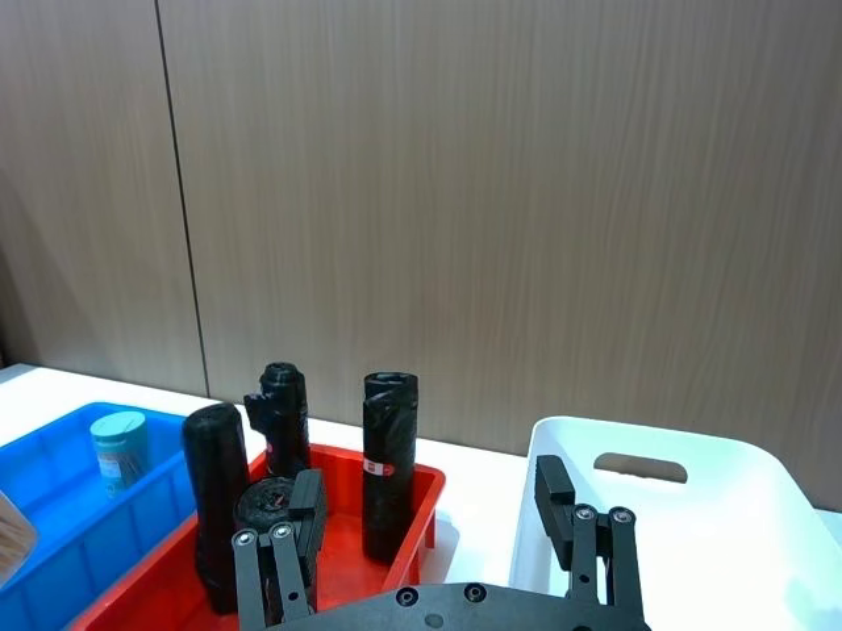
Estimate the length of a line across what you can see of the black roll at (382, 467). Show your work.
Real size ~ 4.2 cm
Opposite edges: (363, 467), (413, 467)
Size in pixels = 413 - 363 = 50 px
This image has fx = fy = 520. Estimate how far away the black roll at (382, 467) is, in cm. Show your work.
Distance = focal length * real size / size in pixels = 520 * 4.2 / 50 = 43.7 cm
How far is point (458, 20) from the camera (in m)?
0.494
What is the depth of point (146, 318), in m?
0.725
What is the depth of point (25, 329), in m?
0.801
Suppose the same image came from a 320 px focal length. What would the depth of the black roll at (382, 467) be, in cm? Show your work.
Distance = focal length * real size / size in pixels = 320 * 4.2 / 50 = 26.9 cm
